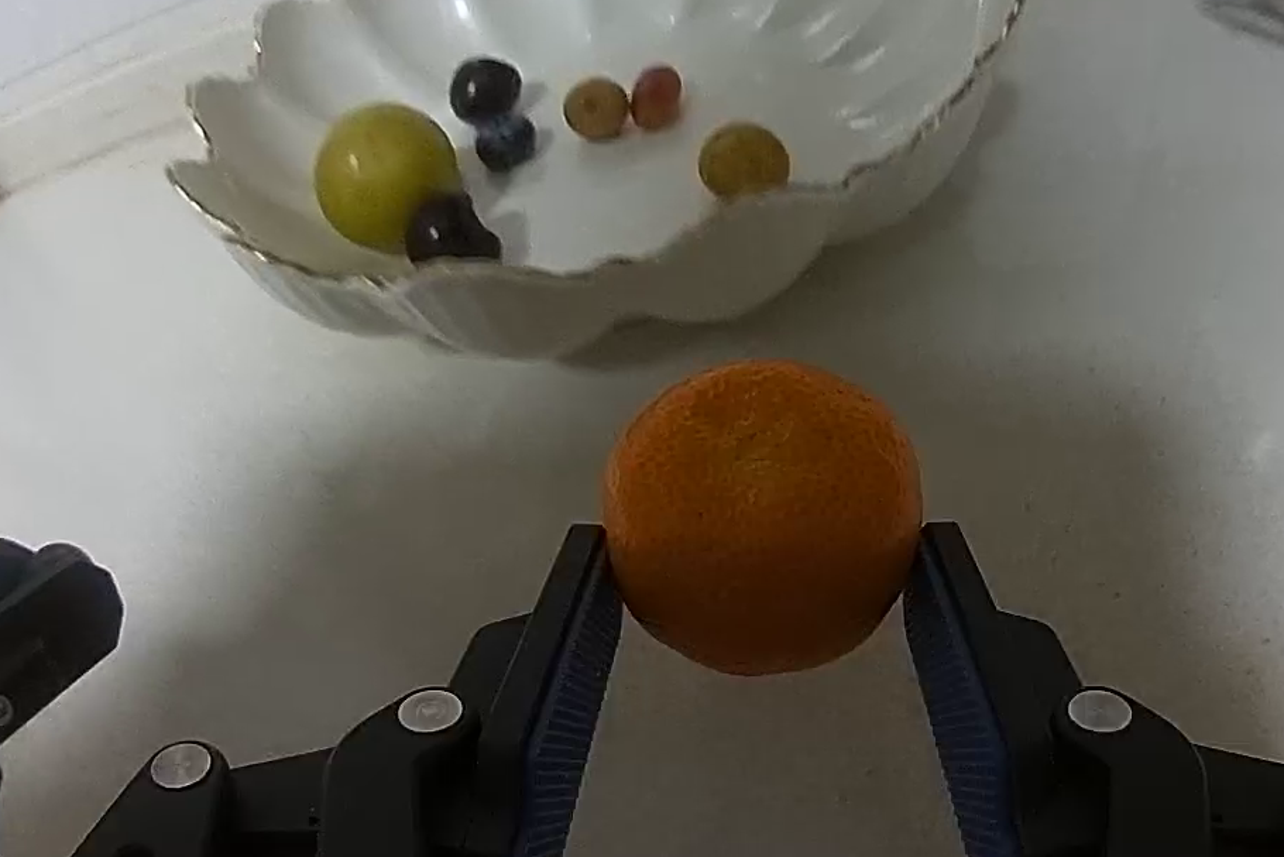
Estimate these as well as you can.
**From the viewpoint of someone facing the lens, which side is the yellow-green fruit located at (384,160) on when compared to the orange located at (761,497), right or left?**
right

**If you stood facing the lens, would the orange located at (761,497) be on your right compared to the yellow-green fruit located at (384,160)?**
no

**Advising a photographer using on-camera flash on two matching objects: which risks being overexposed, the yellow-green fruit located at (384,160) or the orange located at (761,497)?**
the orange

